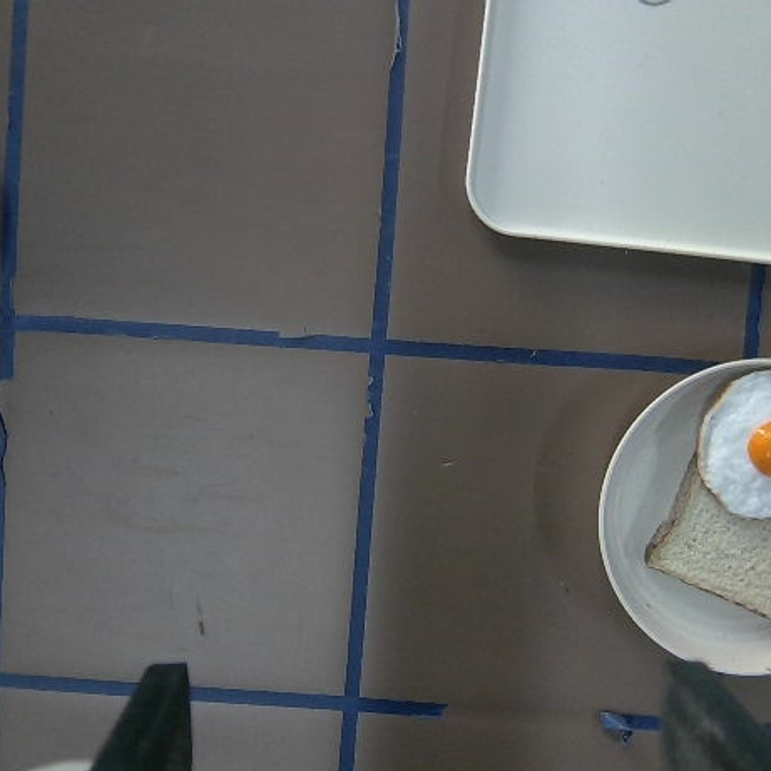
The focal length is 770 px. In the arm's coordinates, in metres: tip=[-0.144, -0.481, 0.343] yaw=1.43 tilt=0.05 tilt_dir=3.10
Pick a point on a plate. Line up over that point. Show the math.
Plate: pixel (686, 619)
Where the gripper would land: (381, 461)
Offset right in the picture ≈ 0.196 m
Offset up in the picture ≈ -0.103 m
Picture right, in the arm's axes = (cos(yaw), sin(yaw)) = (cos(1.43), sin(1.43)) = (0.140, 0.990)
Picture up, in the arm's axes = (-sin(yaw), cos(yaw)) = (-0.990, 0.140)
Move = offset right × picture right + offset up × picture up = 0.196 × (0.140, 0.990) + (-0.103) × (-0.990, 0.140) = (0.129, 0.180) m
Goal = tip + move = (-0.144, -0.481) + (0.129, 0.180) = (-0.015, -0.301) m
Length of the move = √(0.129² + 0.180²) = 0.221 m
Already lined up (within 0.02 m)? 0.221 ≥ 0.02, so no
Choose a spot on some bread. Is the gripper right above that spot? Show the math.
Bread: pixel (765, 564)
Where the gripper would land: (381, 461)
Offset right in the picture ≈ 0.242 m
Offset up in the picture ≈ -0.065 m
Picture right, in the arm's axes = (cos(yaw), sin(yaw)) = (cos(1.43), sin(1.43)) = (0.140, 0.990)
Picture up, in the arm's axes = (-sin(yaw), cos(yaw)) = (-0.990, 0.140)
Move = offset right × picture right + offset up × picture up = 0.242 × (0.140, 0.990) + (-0.065) × (-0.990, 0.140) = (0.098, 0.230) m
Goal = tip + move = (-0.144, -0.481) + (0.098, 0.230) = (-0.046, -0.251) m
Length of the move = √(0.098² + 0.230²) = 0.250 m
Lined up (within 0.02 m)? 0.250 ≥ 0.02, so no
